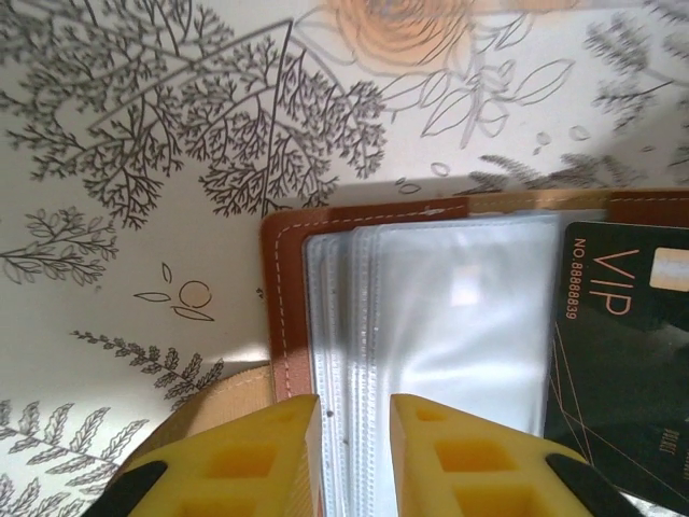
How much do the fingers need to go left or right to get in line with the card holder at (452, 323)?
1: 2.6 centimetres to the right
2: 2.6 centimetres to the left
1
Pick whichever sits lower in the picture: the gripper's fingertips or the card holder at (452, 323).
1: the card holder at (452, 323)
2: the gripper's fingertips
2
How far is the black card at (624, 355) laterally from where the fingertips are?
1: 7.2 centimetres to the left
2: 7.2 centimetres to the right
2
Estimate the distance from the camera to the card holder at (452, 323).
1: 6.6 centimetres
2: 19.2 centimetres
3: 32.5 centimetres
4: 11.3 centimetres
4
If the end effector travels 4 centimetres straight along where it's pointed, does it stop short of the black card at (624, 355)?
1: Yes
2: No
2
